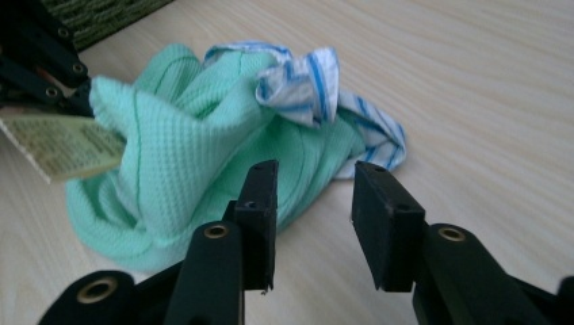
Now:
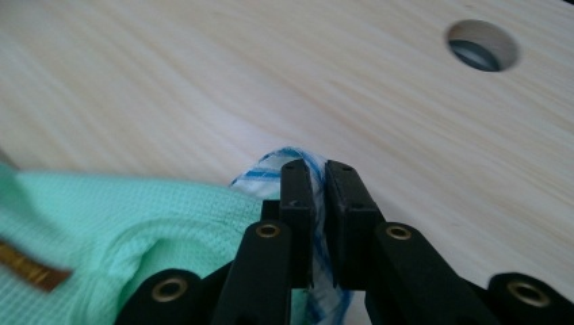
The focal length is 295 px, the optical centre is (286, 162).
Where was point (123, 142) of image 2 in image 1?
[322, 45]
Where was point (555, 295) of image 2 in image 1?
on the gripper
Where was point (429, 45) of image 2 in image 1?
out of view
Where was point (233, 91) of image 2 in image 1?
[399, 16]
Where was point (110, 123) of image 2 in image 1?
[310, 35]
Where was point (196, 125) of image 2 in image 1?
[374, 35]
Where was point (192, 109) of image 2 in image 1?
[369, 26]
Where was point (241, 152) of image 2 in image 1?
[411, 50]
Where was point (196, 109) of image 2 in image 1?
[372, 26]
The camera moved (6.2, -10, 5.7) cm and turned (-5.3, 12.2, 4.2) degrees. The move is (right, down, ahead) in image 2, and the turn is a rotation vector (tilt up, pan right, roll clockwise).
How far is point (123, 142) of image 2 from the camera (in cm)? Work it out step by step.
In image 1: (322, 45)
Lens distortion: small
Without the rotation = (322, 45) rotated by (5.3, -12.2, -4.2) degrees = (249, 12)
Disparity in y = 12 - 142 = -130 px
Pixels from centre = 12 - 162 = -150 px
Depth = (focal length * move down - pixels from centre * move ahead) / disparity = (295 * (-10) - (-150) * 5.7) / (-130) = (-2950 - (-855)) / (-130) = -2095 / (-130) = 16.1 cm
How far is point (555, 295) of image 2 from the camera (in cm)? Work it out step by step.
In image 1: it moves with the camera, so can't triangulate
Estimated depth ~ 5.2 cm
